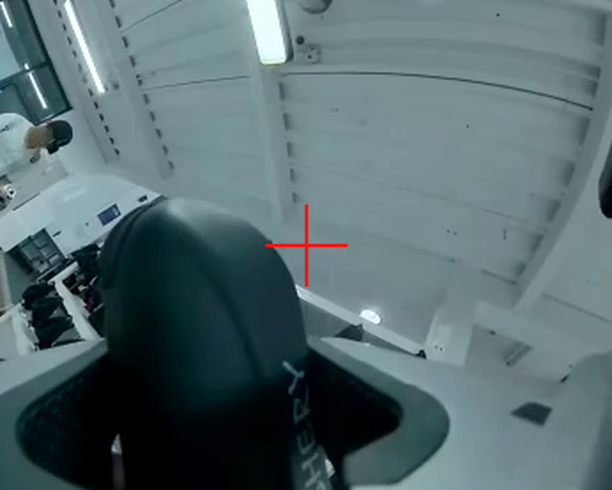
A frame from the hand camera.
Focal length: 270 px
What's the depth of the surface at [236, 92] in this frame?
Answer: 6.3 feet
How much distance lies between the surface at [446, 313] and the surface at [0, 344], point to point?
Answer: 10.0 feet
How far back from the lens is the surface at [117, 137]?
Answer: 11.2 feet
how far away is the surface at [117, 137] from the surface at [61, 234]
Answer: 6.6 feet
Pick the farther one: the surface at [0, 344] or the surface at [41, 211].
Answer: The surface at [41, 211]
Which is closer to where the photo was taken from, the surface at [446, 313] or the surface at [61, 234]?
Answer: The surface at [446, 313]
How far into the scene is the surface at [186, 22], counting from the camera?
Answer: 5.2 feet
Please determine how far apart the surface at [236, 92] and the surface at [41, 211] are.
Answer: 12.1 feet
